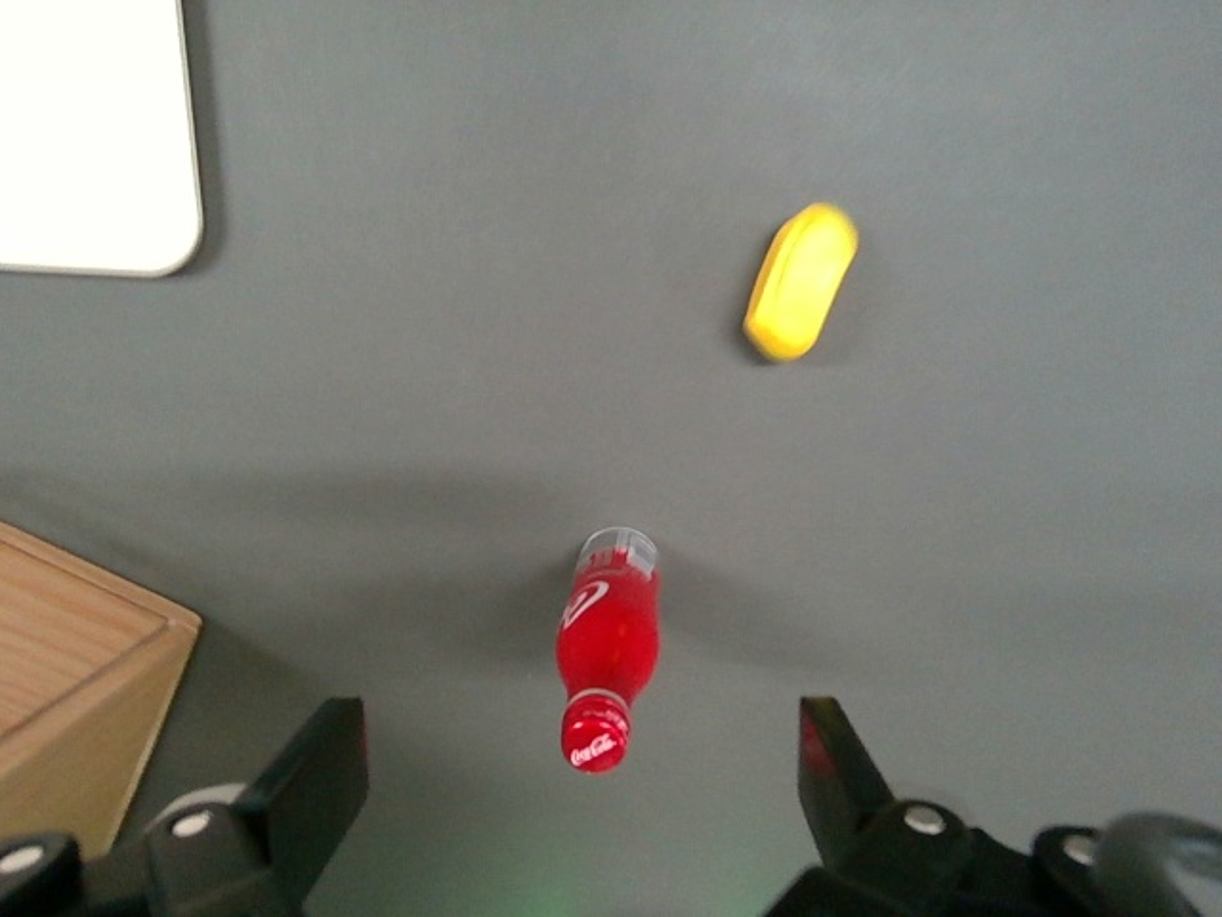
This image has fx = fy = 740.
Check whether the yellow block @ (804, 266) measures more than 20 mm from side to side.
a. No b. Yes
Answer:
b
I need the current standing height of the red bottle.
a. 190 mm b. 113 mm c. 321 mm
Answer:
a
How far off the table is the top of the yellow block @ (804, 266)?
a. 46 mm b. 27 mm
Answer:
a
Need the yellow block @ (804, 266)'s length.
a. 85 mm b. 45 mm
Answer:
a
